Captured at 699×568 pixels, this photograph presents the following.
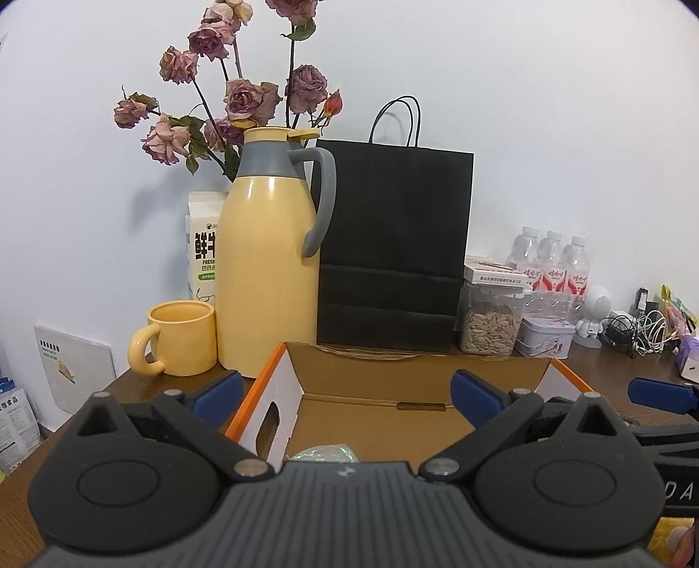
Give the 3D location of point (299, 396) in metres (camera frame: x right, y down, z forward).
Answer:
(-0.053, 0.116, 0.345)

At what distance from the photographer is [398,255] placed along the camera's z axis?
0.499 metres

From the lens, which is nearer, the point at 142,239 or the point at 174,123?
the point at 174,123

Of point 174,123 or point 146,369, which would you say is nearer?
point 146,369

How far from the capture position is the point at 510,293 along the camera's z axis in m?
0.468

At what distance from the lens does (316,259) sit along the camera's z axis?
400 millimetres

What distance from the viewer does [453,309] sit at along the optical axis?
0.506 metres

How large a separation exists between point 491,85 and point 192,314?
2.231 ft

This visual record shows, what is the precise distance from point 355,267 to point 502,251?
0.312m

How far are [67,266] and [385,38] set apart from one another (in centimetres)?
97.1

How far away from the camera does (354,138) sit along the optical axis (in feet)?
1.837

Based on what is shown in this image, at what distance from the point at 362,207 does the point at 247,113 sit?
0.224 m

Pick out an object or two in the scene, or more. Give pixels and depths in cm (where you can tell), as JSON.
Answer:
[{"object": "seed jar", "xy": [491, 323], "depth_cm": 49.6}, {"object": "shiny iridescent crumpled wrapper", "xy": [323, 453]}, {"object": "small tin", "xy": [545, 336], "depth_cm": 48.9}, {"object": "yellow mug", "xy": [179, 338], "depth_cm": 36.1}, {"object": "black paper bag", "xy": [393, 253], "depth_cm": 50.0}, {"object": "open cardboard box", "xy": [419, 372], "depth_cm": 34.7}]

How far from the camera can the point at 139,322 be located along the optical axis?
679 millimetres

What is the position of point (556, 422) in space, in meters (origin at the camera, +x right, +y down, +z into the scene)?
(0.063, 0.039, 0.078)

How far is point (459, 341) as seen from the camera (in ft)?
1.755

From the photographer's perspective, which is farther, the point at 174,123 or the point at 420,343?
the point at 420,343

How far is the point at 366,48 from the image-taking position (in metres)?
0.510
